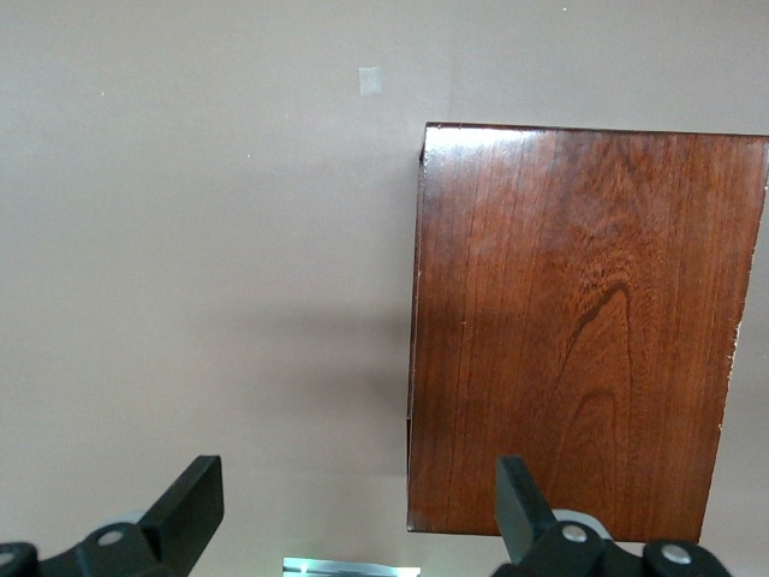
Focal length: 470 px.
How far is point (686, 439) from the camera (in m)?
0.383
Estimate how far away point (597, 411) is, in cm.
38.0
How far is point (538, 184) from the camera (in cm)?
34.8
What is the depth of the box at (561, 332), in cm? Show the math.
True size ~ 25.7 cm
Opposite edges: (411, 326), (735, 341)
Size in the image = sqrt((735 - 411)**2 + (341 - 326)**2) = 324 px
Depth = focal length * true size / size in the image = 470 * 25.7 / 324 = 37.3 cm
